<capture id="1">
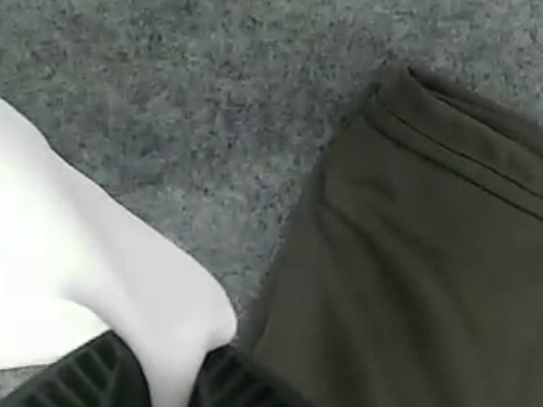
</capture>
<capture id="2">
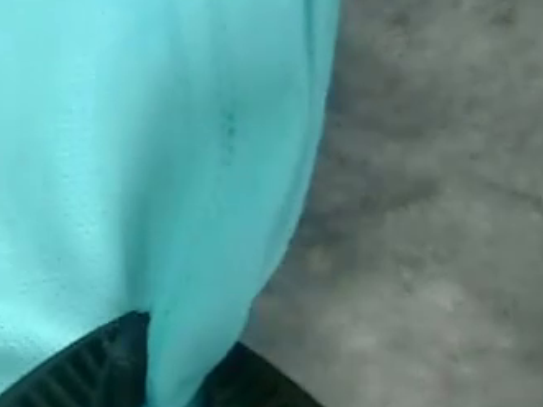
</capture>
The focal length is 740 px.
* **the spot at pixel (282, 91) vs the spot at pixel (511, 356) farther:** The spot at pixel (511, 356).
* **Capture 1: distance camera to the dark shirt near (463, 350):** 25.8cm.
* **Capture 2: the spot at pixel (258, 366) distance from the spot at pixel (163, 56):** 5.0cm.
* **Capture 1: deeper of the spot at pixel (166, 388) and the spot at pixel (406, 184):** The spot at pixel (406, 184).
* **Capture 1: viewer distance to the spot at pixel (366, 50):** 26.4cm.
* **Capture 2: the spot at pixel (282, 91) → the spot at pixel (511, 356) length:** 6.9cm.
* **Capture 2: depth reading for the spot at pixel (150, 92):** 11.3cm.
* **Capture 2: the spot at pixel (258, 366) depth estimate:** 11.6cm.
